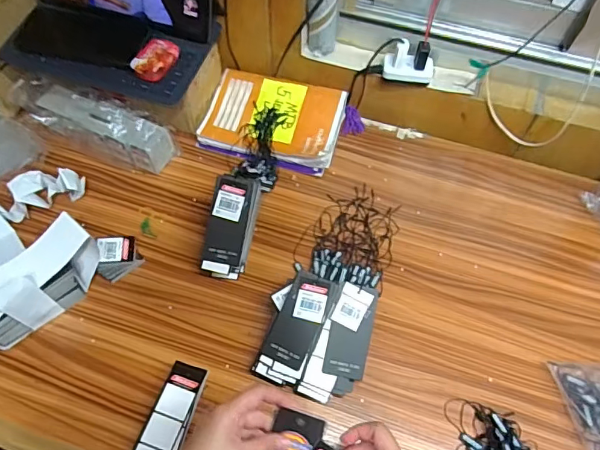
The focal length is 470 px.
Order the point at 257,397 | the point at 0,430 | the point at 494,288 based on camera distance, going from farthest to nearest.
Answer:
1. the point at 494,288
2. the point at 0,430
3. the point at 257,397

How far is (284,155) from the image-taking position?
2.323 feet

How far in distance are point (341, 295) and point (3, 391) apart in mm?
417

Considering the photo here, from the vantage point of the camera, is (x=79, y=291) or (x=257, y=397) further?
(x=79, y=291)

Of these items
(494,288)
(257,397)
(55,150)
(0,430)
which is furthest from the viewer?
(55,150)

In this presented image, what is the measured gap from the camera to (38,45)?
0.743m

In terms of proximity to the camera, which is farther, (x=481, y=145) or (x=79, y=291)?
(x=481, y=145)

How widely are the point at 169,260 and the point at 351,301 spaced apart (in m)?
0.253

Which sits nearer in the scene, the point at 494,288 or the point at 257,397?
the point at 257,397

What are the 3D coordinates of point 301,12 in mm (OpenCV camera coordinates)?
(2, -296, 677)

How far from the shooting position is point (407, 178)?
70.5 cm

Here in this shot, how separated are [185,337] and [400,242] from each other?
0.317 meters

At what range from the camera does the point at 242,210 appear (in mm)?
596

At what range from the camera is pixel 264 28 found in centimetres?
72.5

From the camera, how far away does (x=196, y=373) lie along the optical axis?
0.517 meters

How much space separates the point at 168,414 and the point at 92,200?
343 millimetres

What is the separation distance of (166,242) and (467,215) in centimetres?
43.1

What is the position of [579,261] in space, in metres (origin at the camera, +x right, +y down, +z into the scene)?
(0.390, 0.053, 0.650)

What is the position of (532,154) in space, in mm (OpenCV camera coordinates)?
(370, -111, 754)

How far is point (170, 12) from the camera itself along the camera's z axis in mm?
668

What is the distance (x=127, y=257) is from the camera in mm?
606

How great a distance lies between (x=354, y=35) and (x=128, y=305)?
1.700 ft

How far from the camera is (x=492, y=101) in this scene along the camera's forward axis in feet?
2.287
